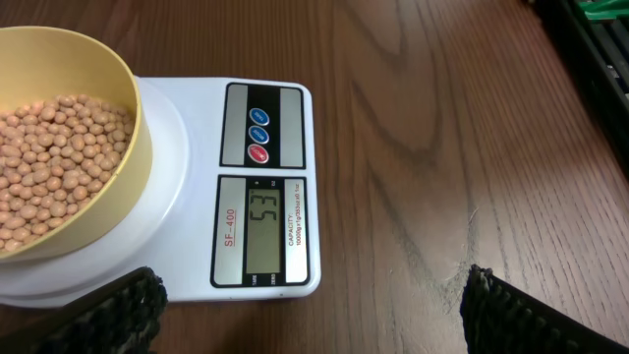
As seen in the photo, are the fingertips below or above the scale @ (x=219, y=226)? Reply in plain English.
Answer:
The fingertips appear below the scale @ (x=219, y=226) in the photo.
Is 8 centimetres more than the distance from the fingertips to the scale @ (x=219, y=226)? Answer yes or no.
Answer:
No
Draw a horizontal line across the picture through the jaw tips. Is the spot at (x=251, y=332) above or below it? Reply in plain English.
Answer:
The spot at (x=251, y=332) appears below the jaw tips in the picture.
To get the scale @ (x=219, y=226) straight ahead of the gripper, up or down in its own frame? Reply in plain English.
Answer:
To aim directly at the scale @ (x=219, y=226), the end effector must shift, in its own frame, down.
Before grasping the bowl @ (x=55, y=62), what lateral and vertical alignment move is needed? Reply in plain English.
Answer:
The offset is 14.4 centimetres left and 5.2 centimetres up.
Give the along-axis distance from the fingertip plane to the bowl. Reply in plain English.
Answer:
That'd be 11.3 centimetres.
